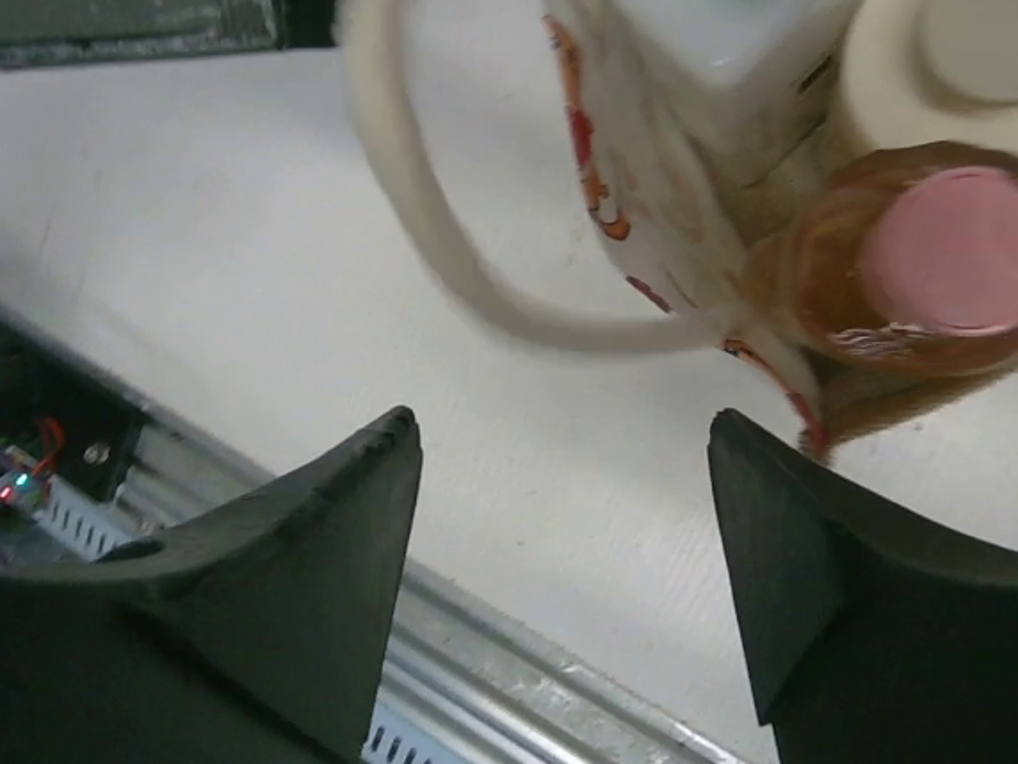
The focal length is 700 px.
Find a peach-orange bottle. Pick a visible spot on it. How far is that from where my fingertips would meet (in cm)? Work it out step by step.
Where the fingertips would meet: pixel (565, 423), depth: about 14.9 cm
Peach-orange bottle: pixel (953, 266), depth: about 12.4 cm
Ahead = object depth - fingertip depth = 12.4 - 14.9 = -2.5 cm
Right of the fingertips: about 7.0 cm
Down from the fingertips: about -3.1 cm
Straight-line distance = sqrt(ahead^2 + right^2 + down^2) = sqrt((-2.5)^2 + 7.0^2 + (-3.1)^2) = 8.1 cm
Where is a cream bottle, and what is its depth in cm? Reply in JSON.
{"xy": [997, 34], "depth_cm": 16.3}
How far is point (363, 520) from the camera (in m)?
0.108
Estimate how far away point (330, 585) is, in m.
0.093
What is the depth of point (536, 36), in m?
0.354
